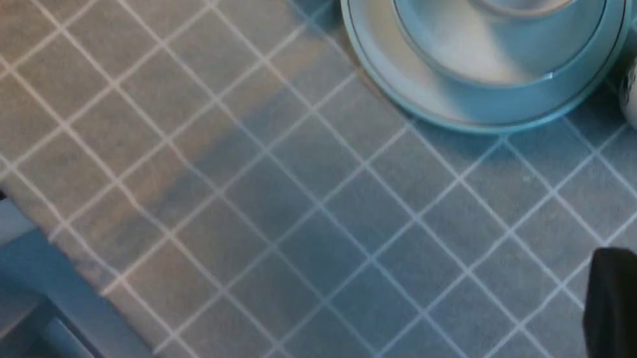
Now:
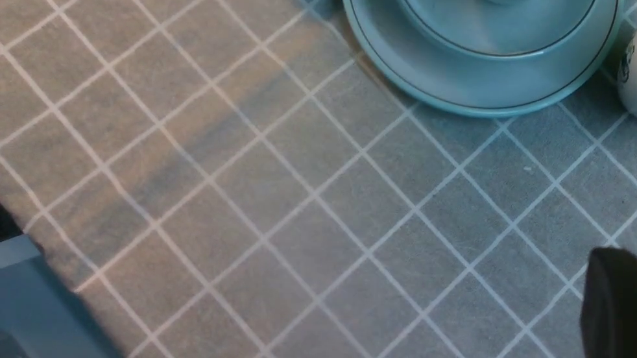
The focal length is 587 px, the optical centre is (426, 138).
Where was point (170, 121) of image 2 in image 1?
[178, 137]
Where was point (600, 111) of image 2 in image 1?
[602, 119]
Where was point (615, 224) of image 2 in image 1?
[609, 230]
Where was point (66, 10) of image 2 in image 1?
[68, 28]
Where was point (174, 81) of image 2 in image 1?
[180, 96]
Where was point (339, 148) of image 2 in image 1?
[342, 160]
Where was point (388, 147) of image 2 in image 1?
[390, 159]
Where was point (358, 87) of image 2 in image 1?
[360, 100]
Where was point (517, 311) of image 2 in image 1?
[511, 310]
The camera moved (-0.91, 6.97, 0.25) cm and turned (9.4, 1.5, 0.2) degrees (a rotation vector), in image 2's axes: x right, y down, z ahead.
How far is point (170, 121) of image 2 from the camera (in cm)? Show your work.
In image 1: (178, 137)
Lens distortion: small
Without the rotation = (178, 137) rotated by (-9.4, -1.5, -0.2) degrees = (156, 236)
Disparity in y = 236 - 121 = 115 px
Pixels from centre = 236 - 138 = 98 px
Depth = (focal length * move down - pixels from centre * move ahead) / disparity = (587 * 6.97 - 98 * 0.25) / 115 = (4091.39 - 24.5) / 115 = 4066.89 / 115 = 35.4 cm
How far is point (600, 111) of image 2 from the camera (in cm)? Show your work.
In image 1: (602, 119)
Lens distortion: small
Without the rotation = (602, 119) rotated by (-9.4, -1.5, -0.2) degrees = (587, 215)
Disparity in y = 215 - 111 = 104 px
Pixels from centre = 215 - 138 = 77 px
Depth = (focal length * move down - pixels from centre * move ahead) / disparity = (587 * 6.97 - 77 * 0.25) / 104 = (4091.39 - 19.25) / 104 = 4072.14 / 104 = 39.2 cm
